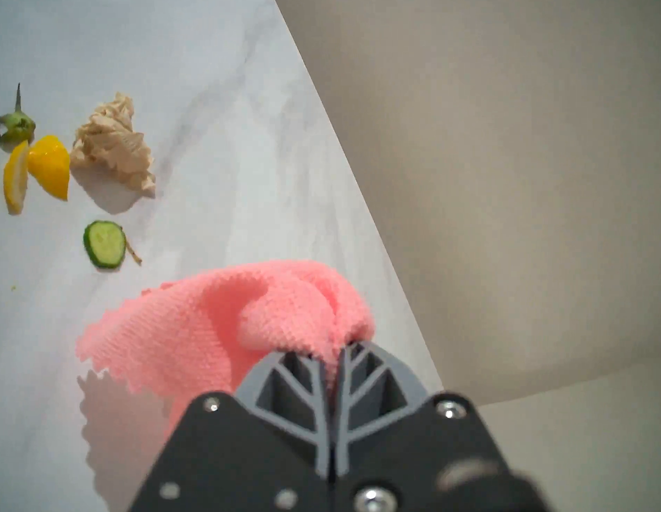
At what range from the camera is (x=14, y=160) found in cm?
15.7

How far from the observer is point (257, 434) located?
6.5 centimetres

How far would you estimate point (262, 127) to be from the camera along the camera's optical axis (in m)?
0.453

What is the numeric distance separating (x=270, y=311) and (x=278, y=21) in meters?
0.756

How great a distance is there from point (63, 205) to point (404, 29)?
33.00 inches

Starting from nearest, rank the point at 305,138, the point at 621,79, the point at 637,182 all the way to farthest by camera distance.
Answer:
the point at 305,138 < the point at 621,79 < the point at 637,182

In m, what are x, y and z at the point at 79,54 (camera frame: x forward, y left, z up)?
(0.217, 0.190, 0.150)

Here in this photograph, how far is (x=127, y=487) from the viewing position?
16.8 cm

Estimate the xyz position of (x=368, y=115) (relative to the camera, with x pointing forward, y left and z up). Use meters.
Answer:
(0.859, -0.098, 0.367)

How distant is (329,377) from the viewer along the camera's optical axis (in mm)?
95

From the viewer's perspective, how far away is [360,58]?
0.804 metres

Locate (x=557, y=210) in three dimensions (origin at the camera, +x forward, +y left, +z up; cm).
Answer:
(84.1, -60.5, 11.8)

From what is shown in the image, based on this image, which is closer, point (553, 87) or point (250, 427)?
point (250, 427)

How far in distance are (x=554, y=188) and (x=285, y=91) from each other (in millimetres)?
717

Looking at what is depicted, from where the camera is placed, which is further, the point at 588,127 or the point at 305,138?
the point at 588,127

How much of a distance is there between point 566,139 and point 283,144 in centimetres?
72.4

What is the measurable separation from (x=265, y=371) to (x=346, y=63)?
896 millimetres

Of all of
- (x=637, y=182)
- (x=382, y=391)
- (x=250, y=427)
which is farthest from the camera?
(x=637, y=182)

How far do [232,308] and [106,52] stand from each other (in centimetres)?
26.9

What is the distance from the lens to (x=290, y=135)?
0.527 m

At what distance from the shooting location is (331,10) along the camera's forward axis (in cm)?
77.2

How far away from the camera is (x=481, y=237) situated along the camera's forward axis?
923mm
